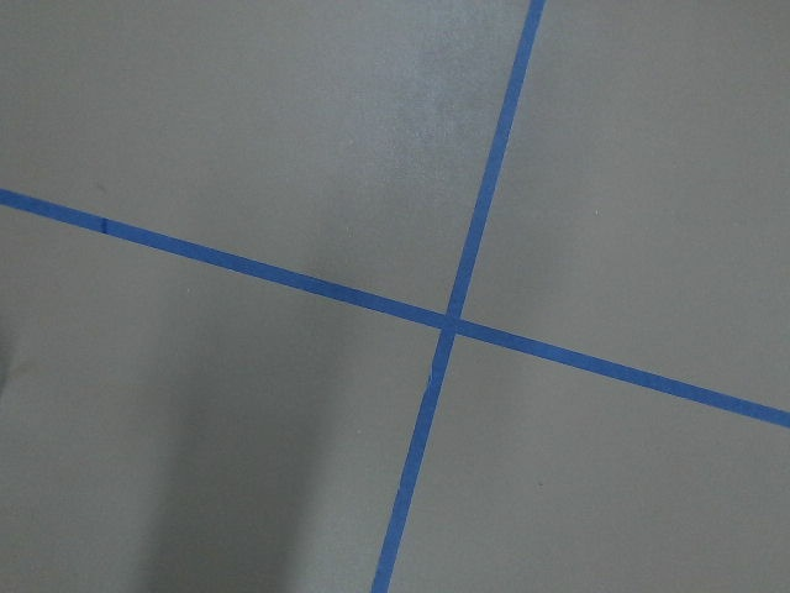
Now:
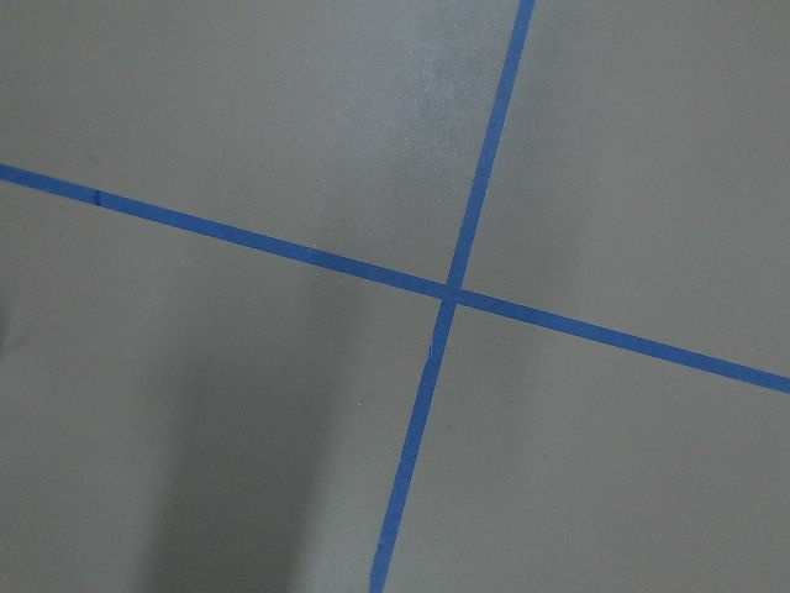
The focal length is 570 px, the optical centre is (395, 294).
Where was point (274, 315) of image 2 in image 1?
[277, 343]
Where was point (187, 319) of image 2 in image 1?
[191, 346]
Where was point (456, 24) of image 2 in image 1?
[457, 60]
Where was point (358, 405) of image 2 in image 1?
[358, 433]
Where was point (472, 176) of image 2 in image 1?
[471, 208]
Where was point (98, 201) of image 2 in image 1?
[105, 230]
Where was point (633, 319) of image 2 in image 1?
[626, 350]
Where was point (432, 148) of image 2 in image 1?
[433, 181]
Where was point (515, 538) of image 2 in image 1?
[510, 563]
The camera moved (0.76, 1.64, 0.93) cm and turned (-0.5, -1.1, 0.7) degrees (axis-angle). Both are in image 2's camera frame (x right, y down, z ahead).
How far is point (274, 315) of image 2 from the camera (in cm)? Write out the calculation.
In image 1: (277, 343)
Lens distortion: small
Without the rotation = (277, 343) rotated by (0.5, 1.1, -0.7) degrees = (289, 339)
Parallax in y = 339 - 315 = 24 px
Pixels from centre = 339 - 294 = 45 px
Depth = (focal length * move down - pixels from centre * move ahead) / parallax = (570 * 1.64 - 45 * 0.93) / 24 = (934.8 - 41.85) / 24 = 892.95 / 24 = 37.2 cm
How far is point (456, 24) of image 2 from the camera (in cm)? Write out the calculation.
In image 1: (457, 60)
Lens distortion: small
Without the rotation = (457, 60) rotated by (0.5, 1.1, -0.7) degrees = (465, 53)
Parallax in y = 53 - 24 = 29 px
Pixels from centre = 53 - 294 = -241 px
Depth = (focal length * move down - pixels from centre * move ahead) / parallax = (570 * 1.64 - (-241) * 0.93) / 29 = (934.8 - (-224.13)) / 29 = 1158.93 / 29 = 40.0 cm
